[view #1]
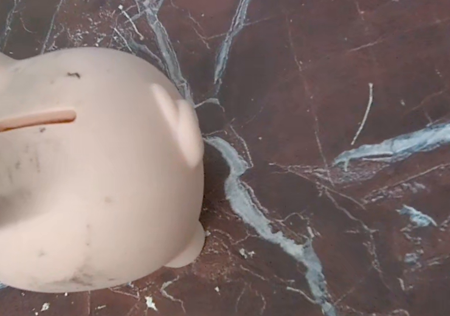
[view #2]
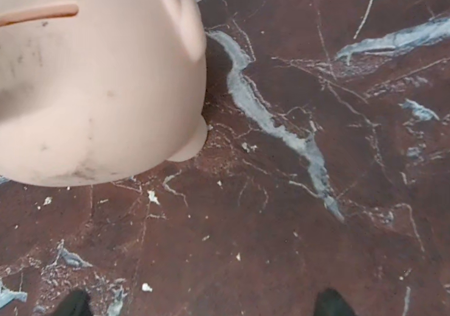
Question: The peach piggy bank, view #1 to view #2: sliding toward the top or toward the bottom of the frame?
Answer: toward the top

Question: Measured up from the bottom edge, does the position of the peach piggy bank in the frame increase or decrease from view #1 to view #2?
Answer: increase

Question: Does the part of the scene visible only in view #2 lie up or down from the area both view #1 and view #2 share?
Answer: down

